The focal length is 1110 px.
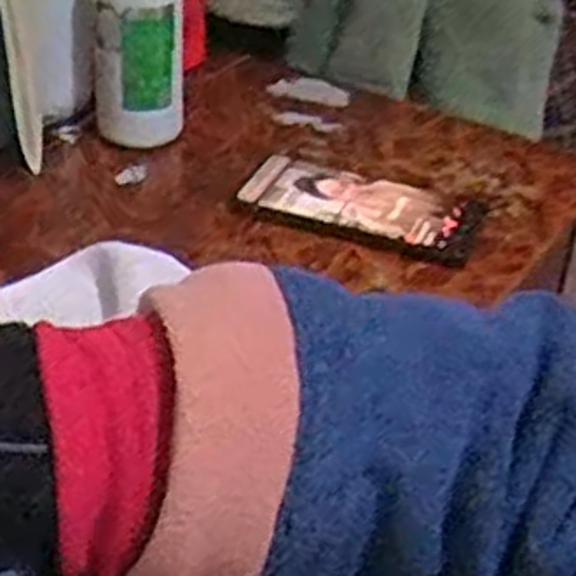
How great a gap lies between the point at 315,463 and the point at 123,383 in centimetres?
5.5

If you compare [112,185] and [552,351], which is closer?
[552,351]

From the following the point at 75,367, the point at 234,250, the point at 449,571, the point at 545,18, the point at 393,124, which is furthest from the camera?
the point at 545,18

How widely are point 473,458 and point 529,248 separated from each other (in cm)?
44.8

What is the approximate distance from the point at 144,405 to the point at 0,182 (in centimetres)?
51.8

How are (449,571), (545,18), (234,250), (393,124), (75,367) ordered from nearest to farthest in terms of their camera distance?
(75,367) → (449,571) → (234,250) → (393,124) → (545,18)

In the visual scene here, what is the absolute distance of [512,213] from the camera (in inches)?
30.99

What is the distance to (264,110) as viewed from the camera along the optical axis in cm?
92.4

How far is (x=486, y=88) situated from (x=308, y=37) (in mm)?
169

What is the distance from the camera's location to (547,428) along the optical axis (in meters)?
0.313

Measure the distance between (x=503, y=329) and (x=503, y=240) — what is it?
0.437 metres

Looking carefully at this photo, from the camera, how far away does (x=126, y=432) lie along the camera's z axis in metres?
0.284

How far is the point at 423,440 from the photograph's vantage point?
308mm

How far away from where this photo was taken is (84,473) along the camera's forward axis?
278 mm

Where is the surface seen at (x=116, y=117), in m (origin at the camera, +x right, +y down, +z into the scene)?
(-0.127, -0.126, 0.815)

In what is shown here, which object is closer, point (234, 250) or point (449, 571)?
point (449, 571)

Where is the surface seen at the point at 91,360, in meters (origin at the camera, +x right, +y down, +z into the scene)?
(-0.052, 0.019, 0.292)

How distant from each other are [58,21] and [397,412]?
581 mm

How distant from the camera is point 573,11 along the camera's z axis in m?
1.244

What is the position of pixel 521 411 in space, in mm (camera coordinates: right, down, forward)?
(66, 35, 315)

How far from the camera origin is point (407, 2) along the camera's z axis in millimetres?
957

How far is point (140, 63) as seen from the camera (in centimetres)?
79.0

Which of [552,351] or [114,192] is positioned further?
[114,192]
